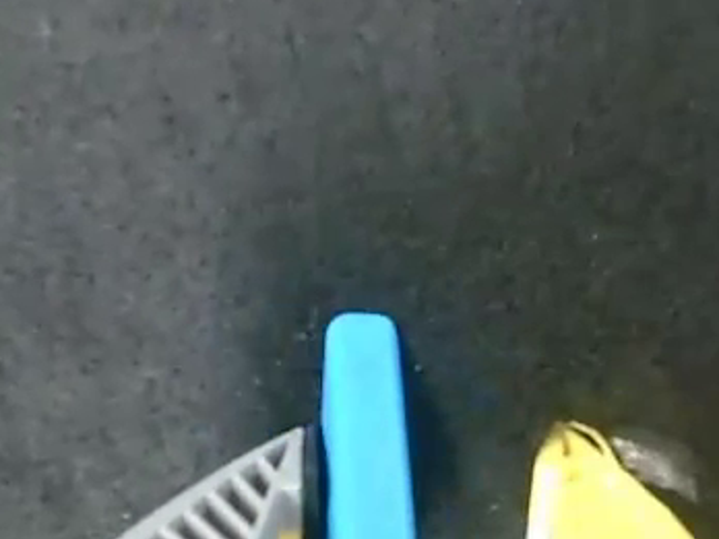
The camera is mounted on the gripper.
- the spot at (56, 52) depth (from camera): 11 centimeters
- camera-to-spot at (676, 498) distance: 12 centimeters
- camera-to-spot at (58, 222) distance: 11 centimeters
- Euclidean distance the spot at (676, 498) to the spot at (290, 496): 5 centimeters
- the spot at (290, 496) depth (from camera): 11 centimeters
